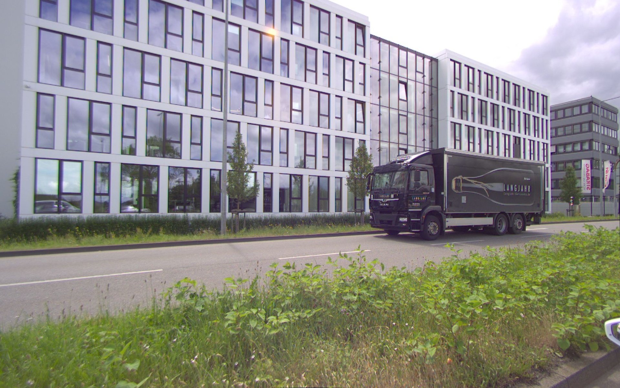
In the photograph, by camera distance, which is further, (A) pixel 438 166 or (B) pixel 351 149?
(B) pixel 351 149

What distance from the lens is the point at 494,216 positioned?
558 inches

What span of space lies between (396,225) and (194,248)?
7708mm

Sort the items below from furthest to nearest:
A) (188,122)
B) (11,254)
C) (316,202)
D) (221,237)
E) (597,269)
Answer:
(316,202), (188,122), (221,237), (11,254), (597,269)

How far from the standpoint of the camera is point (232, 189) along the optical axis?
18.7 meters

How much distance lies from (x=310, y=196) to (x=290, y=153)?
415 centimetres

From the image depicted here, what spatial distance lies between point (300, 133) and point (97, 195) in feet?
52.4

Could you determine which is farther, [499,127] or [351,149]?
[499,127]

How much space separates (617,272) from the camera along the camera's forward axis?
4854 mm

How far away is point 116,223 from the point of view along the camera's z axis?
18475 millimetres

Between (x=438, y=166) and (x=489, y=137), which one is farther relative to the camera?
(x=489, y=137)

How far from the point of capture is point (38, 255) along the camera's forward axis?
7832 mm

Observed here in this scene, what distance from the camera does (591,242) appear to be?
6.91 metres

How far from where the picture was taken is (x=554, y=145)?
209 feet

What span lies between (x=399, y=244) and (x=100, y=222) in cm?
1682

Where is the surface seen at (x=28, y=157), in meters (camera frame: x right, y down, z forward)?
(-15.52, -2.04, 17.39)

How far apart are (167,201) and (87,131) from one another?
19.4 feet

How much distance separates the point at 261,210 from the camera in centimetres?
2445

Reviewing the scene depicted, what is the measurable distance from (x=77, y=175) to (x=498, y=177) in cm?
2269

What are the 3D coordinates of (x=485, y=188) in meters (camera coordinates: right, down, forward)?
(7.56, -0.31, 13.87)

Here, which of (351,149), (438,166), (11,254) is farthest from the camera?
(351,149)

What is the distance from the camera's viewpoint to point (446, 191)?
12.6 meters

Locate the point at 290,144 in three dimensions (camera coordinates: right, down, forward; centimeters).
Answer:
(-176, -409, 2587)
